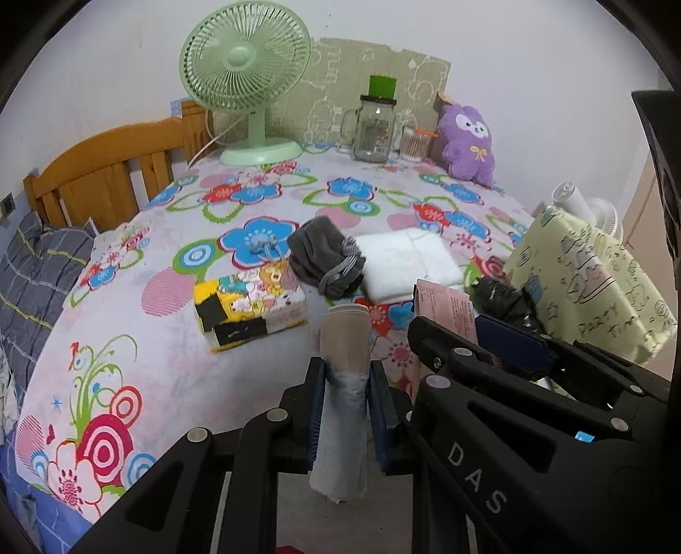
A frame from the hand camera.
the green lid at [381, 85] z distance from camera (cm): 37.0
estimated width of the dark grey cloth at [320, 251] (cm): 6.1
